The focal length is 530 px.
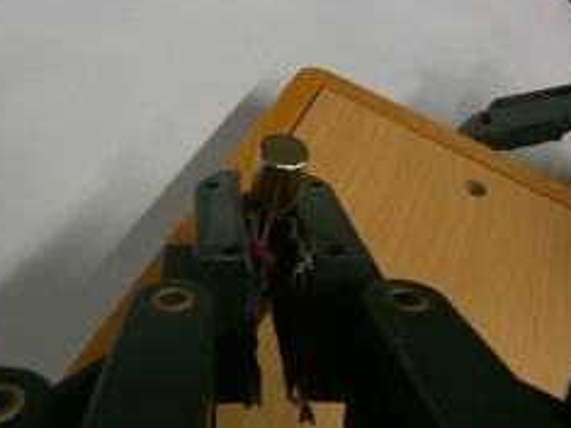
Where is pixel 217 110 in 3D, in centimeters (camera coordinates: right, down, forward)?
(-2.2, -3.2, 16.2)

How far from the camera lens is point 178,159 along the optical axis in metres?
0.14

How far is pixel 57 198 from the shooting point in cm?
12.0

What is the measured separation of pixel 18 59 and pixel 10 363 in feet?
0.26

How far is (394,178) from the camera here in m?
0.14

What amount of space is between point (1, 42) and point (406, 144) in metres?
0.11

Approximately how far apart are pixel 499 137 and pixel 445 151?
3.6 cm

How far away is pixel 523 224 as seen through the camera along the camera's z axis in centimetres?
14.8

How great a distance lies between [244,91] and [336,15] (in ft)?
0.25

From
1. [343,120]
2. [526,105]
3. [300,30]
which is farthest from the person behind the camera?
[300,30]

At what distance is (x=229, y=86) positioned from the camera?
6.69 inches

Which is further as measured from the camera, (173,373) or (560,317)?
(560,317)

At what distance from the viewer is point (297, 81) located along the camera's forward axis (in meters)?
0.16

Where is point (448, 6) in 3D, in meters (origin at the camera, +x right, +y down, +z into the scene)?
(0.084, -0.110, 0.289)

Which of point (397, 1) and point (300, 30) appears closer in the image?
point (300, 30)

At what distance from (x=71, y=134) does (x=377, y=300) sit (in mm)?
97

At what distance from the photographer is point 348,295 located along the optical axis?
2.77 inches

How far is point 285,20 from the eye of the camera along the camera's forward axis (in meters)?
0.20

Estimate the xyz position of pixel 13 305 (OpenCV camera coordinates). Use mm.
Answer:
(-57, 19, 104)

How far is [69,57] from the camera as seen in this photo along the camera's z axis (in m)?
0.14

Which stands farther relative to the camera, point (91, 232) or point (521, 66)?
point (521, 66)

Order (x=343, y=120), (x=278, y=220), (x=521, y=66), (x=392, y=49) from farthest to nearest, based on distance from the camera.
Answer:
(x=521, y=66), (x=392, y=49), (x=343, y=120), (x=278, y=220)

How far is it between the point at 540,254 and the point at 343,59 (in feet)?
0.35
